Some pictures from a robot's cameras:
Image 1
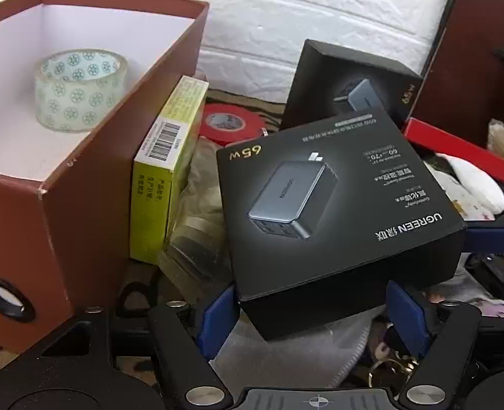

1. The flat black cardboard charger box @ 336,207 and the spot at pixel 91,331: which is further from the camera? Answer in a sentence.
In this photo, of the flat black cardboard charger box @ 336,207 and the spot at pixel 91,331, the more distant one is the flat black cardboard charger box @ 336,207.
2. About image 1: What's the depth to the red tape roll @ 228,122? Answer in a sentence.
Measured from the camera, the red tape roll @ 228,122 is 332 millimetres away.
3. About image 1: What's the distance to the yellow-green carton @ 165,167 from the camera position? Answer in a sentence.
In camera coordinates, the yellow-green carton @ 165,167 has a depth of 170 millimetres.
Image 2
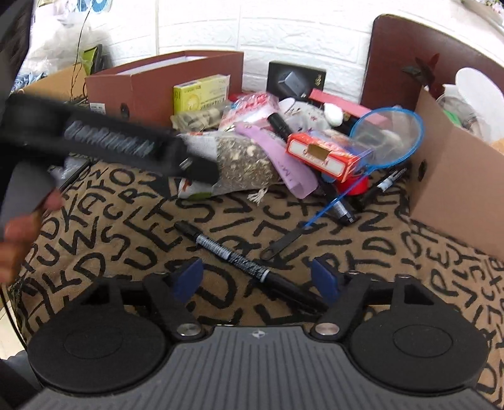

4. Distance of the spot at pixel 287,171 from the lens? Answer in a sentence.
The photo places the spot at pixel 287,171 at a depth of 206 millimetres.
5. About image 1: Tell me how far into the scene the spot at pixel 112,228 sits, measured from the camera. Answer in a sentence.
Relative to the camera, the spot at pixel 112,228 sits at a depth of 159 millimetres.
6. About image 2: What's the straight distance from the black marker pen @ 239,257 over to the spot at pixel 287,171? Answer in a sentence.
The black marker pen @ 239,257 and the spot at pixel 287,171 are 85 millimetres apart.
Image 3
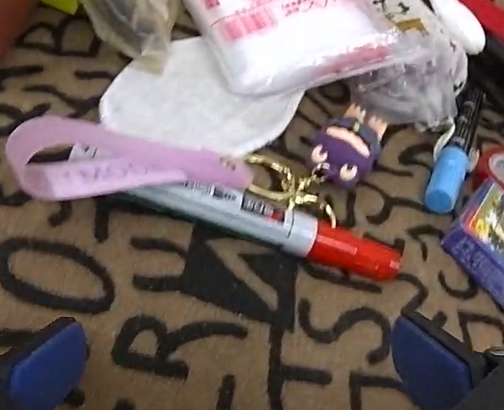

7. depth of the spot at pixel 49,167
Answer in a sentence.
The distance between the lens and the spot at pixel 49,167 is 175 millimetres.
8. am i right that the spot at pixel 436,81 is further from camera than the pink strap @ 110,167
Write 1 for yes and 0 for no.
1
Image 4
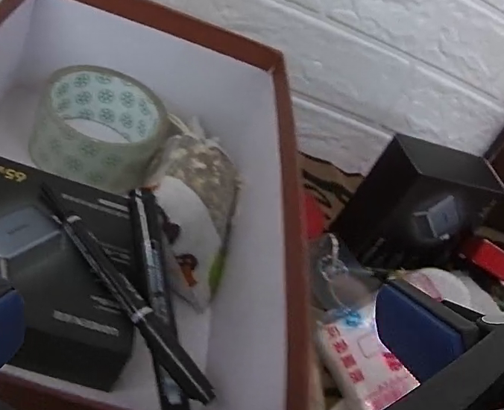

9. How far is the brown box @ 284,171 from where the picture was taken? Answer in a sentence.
From the look of it, the brown box @ 284,171 is 306 millimetres from the camera.
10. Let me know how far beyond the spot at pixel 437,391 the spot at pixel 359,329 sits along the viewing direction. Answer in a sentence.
Behind the spot at pixel 437,391, at a greater camera distance, sits the spot at pixel 359,329, by 261 millimetres.
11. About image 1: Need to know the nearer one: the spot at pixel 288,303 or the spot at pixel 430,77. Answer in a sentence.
The nearer to the camera, of the spot at pixel 288,303 and the spot at pixel 430,77, is the spot at pixel 288,303.
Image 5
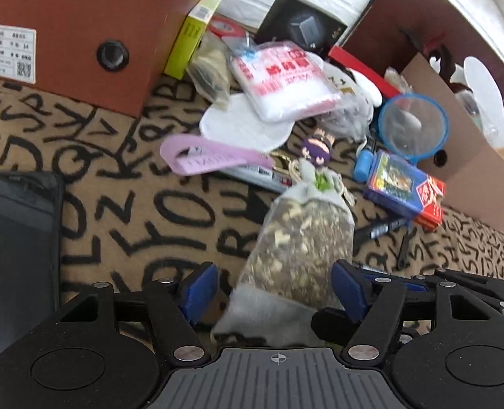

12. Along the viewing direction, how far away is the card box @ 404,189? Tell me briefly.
The depth at the card box @ 404,189 is 280 millimetres.
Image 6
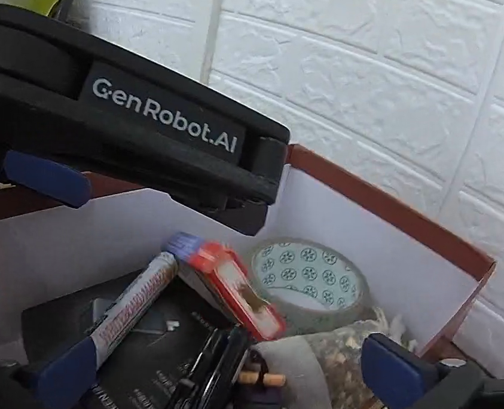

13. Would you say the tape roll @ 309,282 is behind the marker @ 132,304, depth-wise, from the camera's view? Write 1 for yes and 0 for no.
1
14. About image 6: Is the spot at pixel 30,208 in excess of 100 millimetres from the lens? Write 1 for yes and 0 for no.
1
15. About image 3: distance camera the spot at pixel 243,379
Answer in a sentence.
Looking through the camera, the spot at pixel 243,379 is about 178 millimetres away.
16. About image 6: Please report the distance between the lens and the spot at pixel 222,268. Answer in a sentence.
The camera sees the spot at pixel 222,268 at a depth of 239 millimetres.
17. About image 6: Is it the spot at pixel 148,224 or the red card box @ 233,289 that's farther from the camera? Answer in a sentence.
Of the pair the spot at pixel 148,224 and the red card box @ 233,289, the one farther out is the spot at pixel 148,224.
